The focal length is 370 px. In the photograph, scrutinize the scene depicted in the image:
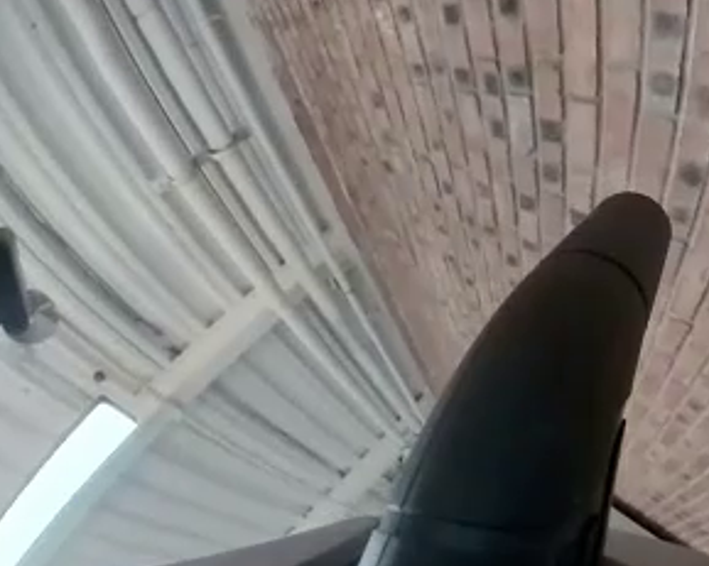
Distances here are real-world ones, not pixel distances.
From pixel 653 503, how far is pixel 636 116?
140.7cm

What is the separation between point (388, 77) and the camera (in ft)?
2.656

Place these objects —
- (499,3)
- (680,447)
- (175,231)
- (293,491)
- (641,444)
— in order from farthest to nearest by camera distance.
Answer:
(293,491) → (175,231) → (641,444) → (680,447) → (499,3)

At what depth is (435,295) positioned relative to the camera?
4.501 ft

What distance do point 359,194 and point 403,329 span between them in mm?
937

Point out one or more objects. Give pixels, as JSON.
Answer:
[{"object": "tube", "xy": [526, 427]}]

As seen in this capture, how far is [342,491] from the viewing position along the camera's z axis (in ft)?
9.561

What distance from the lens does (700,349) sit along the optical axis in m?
0.500

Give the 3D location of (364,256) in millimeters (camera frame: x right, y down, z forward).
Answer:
(43, -126, 1750)

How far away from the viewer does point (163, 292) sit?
1.668 meters

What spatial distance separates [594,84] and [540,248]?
385mm

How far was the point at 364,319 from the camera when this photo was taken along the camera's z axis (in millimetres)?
1895

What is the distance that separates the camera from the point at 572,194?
1.921 feet

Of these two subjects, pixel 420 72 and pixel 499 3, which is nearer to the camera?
pixel 499 3

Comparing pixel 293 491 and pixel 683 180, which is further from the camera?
pixel 293 491

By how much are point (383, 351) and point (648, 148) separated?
1.776 m

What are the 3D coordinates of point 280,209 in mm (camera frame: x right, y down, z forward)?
(-289, -286, 1483)

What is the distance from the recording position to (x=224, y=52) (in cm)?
114.5
